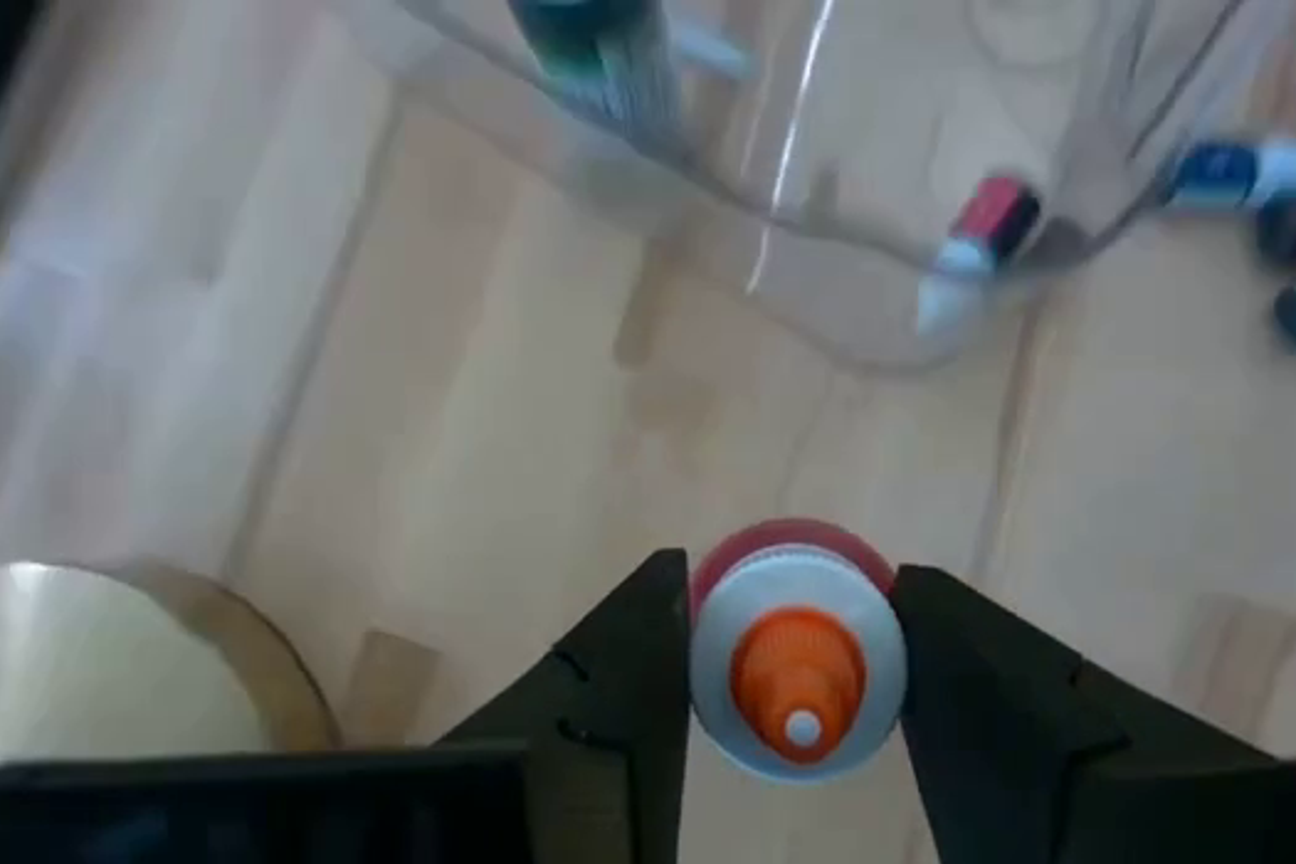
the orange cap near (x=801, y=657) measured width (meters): 0.015
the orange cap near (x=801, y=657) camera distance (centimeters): 8.8
